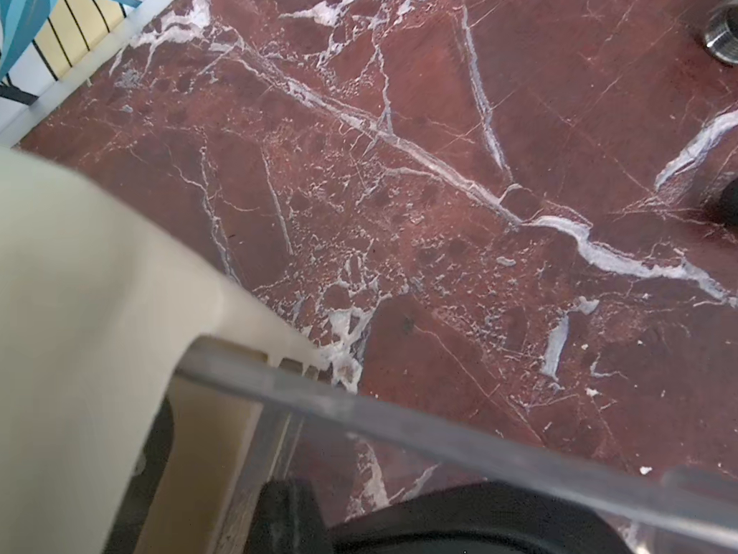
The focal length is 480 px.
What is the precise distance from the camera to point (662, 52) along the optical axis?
32.7 centimetres

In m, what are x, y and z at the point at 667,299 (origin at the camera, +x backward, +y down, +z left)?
(-0.300, 0.009, -0.159)

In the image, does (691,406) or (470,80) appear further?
(470,80)

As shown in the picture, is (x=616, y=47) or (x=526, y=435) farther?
(x=616, y=47)

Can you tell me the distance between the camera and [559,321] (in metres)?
0.296

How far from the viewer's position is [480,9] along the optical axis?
331mm

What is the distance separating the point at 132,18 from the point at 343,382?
314 millimetres

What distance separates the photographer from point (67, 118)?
311 mm

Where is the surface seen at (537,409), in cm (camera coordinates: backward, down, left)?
(-28.8, 6.4, -8.6)

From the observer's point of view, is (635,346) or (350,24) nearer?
(635,346)

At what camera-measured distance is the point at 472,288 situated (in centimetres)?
29.8

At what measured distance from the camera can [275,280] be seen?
29.5 cm

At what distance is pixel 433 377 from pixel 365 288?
0.060m

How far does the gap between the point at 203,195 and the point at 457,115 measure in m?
0.173

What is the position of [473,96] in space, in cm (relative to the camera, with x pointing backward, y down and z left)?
(-32.0, -11.1, -6.5)

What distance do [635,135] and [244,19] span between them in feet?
0.870

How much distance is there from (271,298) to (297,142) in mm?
99

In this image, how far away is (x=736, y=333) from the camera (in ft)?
0.977

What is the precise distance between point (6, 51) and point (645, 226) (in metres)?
0.429

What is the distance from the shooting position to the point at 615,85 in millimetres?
322

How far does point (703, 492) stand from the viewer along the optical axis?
0.927ft
